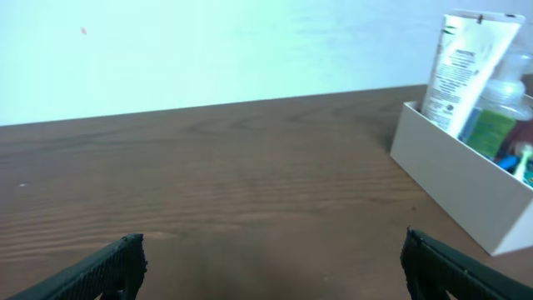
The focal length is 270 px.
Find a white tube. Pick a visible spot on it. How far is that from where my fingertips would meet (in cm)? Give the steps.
Where the fingertips would meet: at (265, 246), depth ≈ 9.5 cm
White tube: at (478, 33), depth ≈ 28.3 cm
Forward = object depth - fingertip depth = 28.3 - 9.5 = 18.8 cm
Right of the fingertips ≈ 22.3 cm
Down from the fingertips ≈ -15.8 cm
Total distance = √(forward² + right² + down²) = √(18.8² + 22.3² + (-15.8)²) = 33.2 cm
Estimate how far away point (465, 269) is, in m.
0.068
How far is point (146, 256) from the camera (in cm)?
28.8
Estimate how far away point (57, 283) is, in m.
0.064
